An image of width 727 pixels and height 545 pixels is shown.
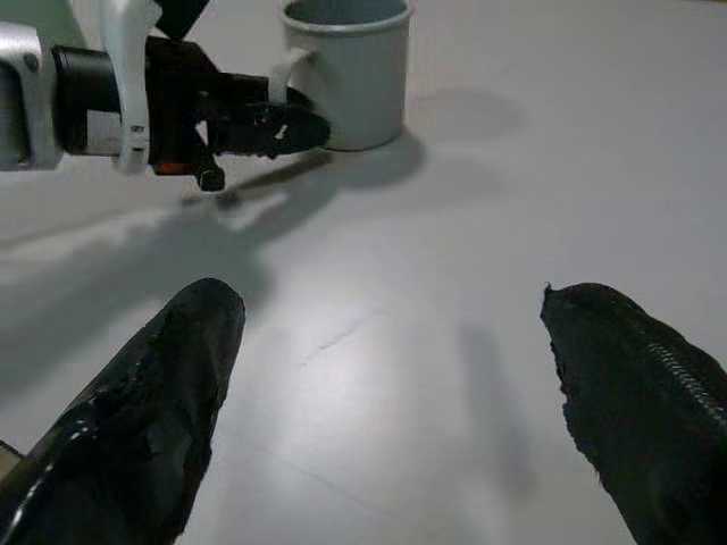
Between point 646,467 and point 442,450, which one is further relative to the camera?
point 442,450

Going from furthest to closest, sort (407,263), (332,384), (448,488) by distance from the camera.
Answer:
(407,263)
(332,384)
(448,488)

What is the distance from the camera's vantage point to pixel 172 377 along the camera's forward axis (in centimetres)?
6.9

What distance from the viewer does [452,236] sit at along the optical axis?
24.9 cm

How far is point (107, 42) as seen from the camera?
0.647 ft

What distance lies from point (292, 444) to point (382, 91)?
8.51 inches

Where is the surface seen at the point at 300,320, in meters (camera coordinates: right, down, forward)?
(-0.029, 0.024, 0.218)

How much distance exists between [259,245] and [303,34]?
0.124m

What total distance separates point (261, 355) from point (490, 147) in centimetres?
20.3

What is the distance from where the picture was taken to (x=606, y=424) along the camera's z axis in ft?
0.258

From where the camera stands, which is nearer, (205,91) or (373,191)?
(205,91)

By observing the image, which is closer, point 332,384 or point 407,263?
point 332,384

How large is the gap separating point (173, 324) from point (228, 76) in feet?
0.667

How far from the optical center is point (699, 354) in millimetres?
68

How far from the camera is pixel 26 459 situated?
0.180 feet

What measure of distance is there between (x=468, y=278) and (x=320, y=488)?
11.7 cm

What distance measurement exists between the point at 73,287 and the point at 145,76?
0.377ft

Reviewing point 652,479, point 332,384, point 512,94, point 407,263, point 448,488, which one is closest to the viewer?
point 652,479

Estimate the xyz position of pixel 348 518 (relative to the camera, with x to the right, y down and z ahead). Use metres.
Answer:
(-0.005, 0.085, 0.158)

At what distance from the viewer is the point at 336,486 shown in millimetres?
165

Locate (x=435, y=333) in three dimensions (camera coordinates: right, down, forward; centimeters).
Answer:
(3.3, 2.9, 20.7)

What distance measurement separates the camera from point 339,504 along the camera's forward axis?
16.1cm

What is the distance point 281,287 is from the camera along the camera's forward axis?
23.2cm
